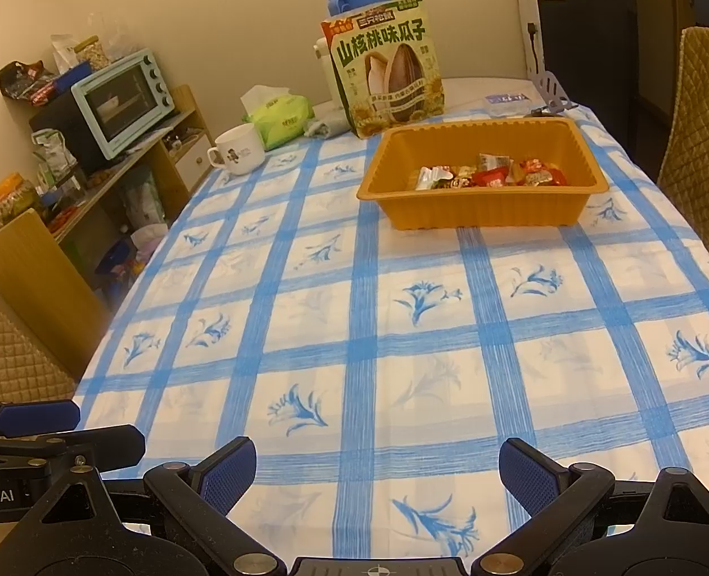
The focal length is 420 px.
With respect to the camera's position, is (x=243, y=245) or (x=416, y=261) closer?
(x=416, y=261)

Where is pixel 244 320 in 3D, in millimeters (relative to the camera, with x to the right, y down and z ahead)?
(-123, 35, 461)

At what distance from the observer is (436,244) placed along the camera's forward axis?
47.1 centimetres

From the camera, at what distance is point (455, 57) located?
1277 millimetres

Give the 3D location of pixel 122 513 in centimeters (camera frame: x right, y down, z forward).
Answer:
(-5.4, 4.9, 7.5)

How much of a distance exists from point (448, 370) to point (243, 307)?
0.255 metres

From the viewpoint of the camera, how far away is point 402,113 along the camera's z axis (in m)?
0.764

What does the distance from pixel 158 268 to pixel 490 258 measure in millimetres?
501

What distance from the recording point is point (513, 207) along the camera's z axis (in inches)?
17.06

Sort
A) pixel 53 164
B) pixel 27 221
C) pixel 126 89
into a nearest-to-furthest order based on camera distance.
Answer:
pixel 27 221, pixel 53 164, pixel 126 89

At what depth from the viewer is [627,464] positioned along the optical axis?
0.766 ft

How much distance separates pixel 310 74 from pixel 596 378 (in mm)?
1439

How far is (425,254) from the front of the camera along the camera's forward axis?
46.2 cm

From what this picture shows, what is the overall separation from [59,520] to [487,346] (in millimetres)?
337

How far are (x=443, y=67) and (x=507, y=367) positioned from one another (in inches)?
51.63

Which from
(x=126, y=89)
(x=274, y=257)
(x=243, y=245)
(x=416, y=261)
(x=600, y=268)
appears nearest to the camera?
(x=600, y=268)

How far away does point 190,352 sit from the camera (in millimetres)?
450

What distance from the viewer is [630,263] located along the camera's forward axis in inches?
14.66

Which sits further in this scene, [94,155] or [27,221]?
[94,155]

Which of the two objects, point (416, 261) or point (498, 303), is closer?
point (498, 303)

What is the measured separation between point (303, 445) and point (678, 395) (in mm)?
314

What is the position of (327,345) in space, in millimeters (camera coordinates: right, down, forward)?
(-26, 55, 399)

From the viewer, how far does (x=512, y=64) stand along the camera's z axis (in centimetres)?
125.7
